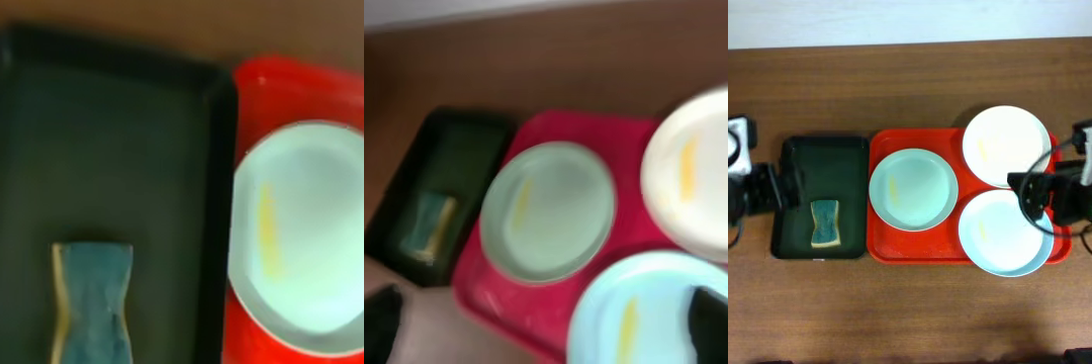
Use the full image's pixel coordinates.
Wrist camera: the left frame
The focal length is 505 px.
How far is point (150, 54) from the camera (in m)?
0.364
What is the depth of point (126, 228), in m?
0.379
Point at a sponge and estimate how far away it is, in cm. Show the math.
Pixel: (92, 310)
Edges: (56, 311), (124, 311)
Apparent size = 124 - 56 = 68 px
Actual size ≈ 4.6 cm
Depth = focal length * actual size / apparent size = 505 * 4.6 / 68 = 34.2 cm
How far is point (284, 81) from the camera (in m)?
0.427
